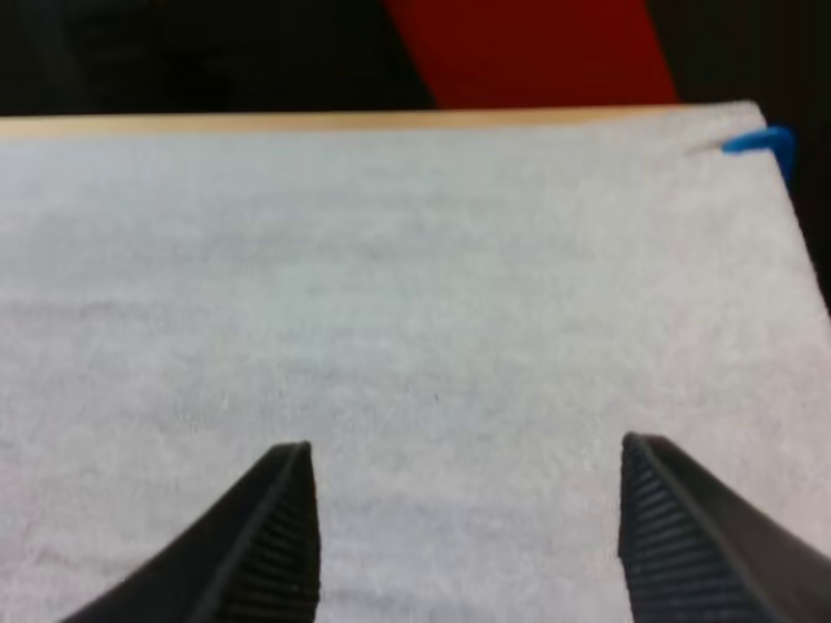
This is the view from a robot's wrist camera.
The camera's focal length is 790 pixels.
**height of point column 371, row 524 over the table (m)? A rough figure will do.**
0.00

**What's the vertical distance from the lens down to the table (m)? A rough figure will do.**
0.33

